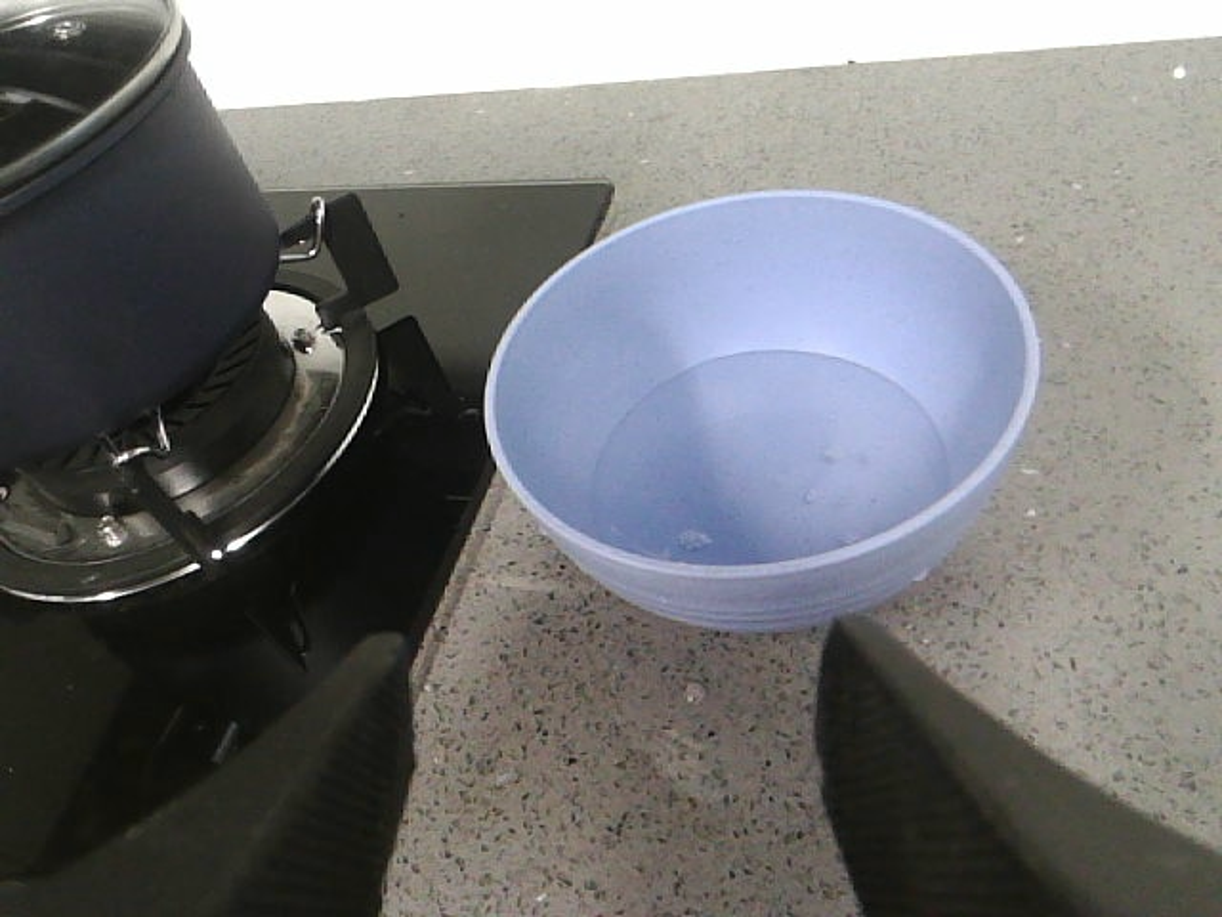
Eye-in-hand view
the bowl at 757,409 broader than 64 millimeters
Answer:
Yes
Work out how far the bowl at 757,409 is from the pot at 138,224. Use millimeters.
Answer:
About 202 millimeters apart.
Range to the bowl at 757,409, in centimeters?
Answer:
That's 32.3 centimeters.
